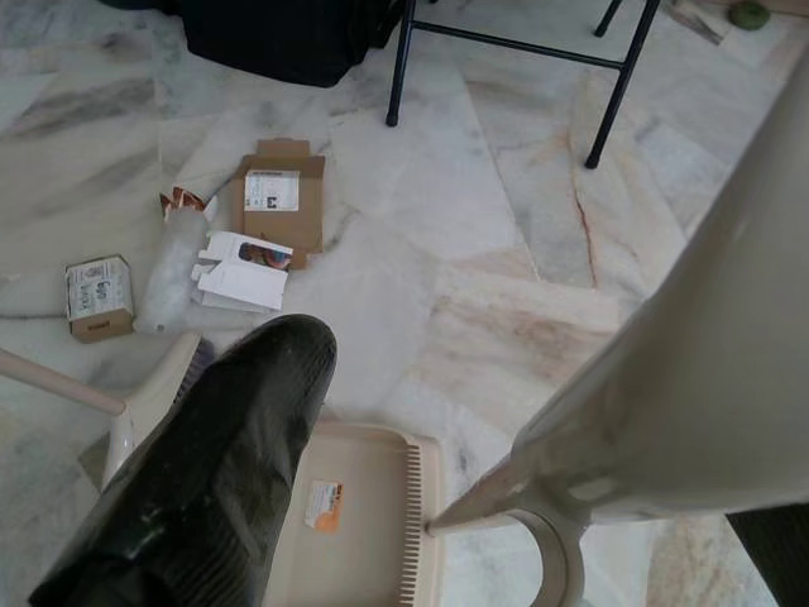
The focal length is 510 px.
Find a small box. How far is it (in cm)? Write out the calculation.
Position in the image: (99, 296)
Opposite edges: (96, 259), (102, 340)
Size in pixels = √((102 - 96)² + (340 - 259)²) = 81 px
Physical size ≈ 13.1 cm
Distance = focal length · physical size / size in pixels = 510 · 13.1 / 81 = 82.5 cm
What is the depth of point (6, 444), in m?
0.717
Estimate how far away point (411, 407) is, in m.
0.764
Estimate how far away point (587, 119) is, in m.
0.995
